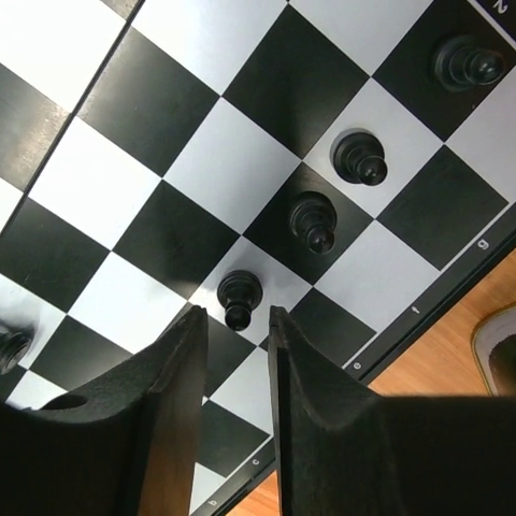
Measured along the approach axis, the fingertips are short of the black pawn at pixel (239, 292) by 0.01 m.
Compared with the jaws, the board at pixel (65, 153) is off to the left.
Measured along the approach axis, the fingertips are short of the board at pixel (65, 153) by 0.04 m.
